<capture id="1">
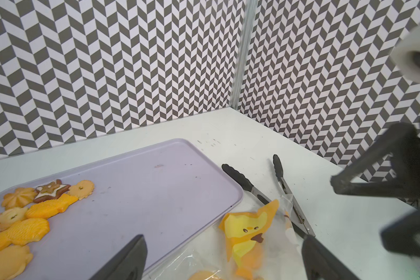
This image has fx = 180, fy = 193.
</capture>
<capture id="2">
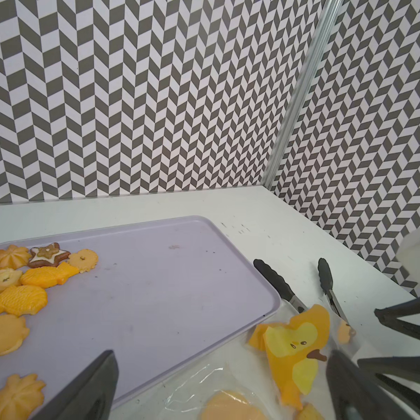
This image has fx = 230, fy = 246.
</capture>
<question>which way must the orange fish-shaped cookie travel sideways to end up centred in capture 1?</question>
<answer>right</answer>
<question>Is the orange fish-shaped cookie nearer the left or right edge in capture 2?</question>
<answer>left</answer>
